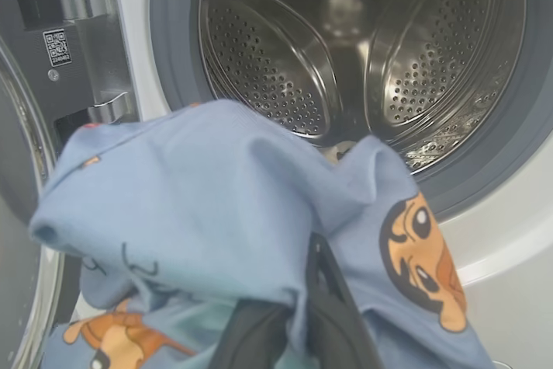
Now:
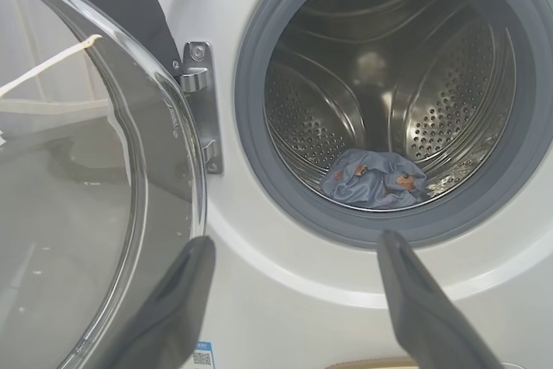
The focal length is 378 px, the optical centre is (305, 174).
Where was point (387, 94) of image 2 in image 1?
[364, 43]
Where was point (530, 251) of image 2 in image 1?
[526, 238]
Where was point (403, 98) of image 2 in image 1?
[382, 49]
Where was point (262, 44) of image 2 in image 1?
out of view
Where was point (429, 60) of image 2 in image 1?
[414, 3]
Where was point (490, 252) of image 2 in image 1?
[478, 239]
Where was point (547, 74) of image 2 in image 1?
out of view
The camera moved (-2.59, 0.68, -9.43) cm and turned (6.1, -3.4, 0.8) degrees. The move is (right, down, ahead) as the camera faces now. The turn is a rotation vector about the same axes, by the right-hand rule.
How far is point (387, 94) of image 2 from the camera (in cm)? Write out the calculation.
In image 1: (364, 43)
Lens distortion: small
With the camera's turn undone = (364, 43) rotated by (-6.1, 3.4, -0.8) degrees = (384, 85)
Disparity in y = 85 − 94 = -9 px, too small to triangulate
Depth ≈ 67.0 cm
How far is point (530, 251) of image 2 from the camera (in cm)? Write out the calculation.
In image 1: (526, 238)
Lens distortion: small
With the camera's turn undone = (526, 238) rotated by (-6.1, 3.4, -0.8) degrees = (564, 280)
Disparity in x = 564 − 530 = 34 px
Pixels from centre = 564 − 305 = 259 px
Depth = (focal length × move right − pixels from centre × move ahead) ÷ disparity = (378 × (-2.59) − 259 × (-9.43)) ÷ 34 = (-979.02 − (-2442.37)) ÷ 34 = 1463.35 ÷ 34 = 43.0 cm
